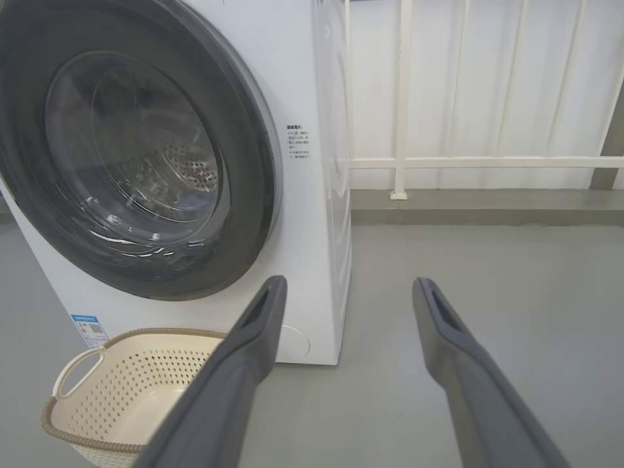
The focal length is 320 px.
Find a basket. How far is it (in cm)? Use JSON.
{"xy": [104, 416], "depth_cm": 54.9}
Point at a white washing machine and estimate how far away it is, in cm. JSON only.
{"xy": [153, 108], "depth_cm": 47.3}
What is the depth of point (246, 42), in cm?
40.1
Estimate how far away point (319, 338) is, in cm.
61.0
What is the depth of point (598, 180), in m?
1.307
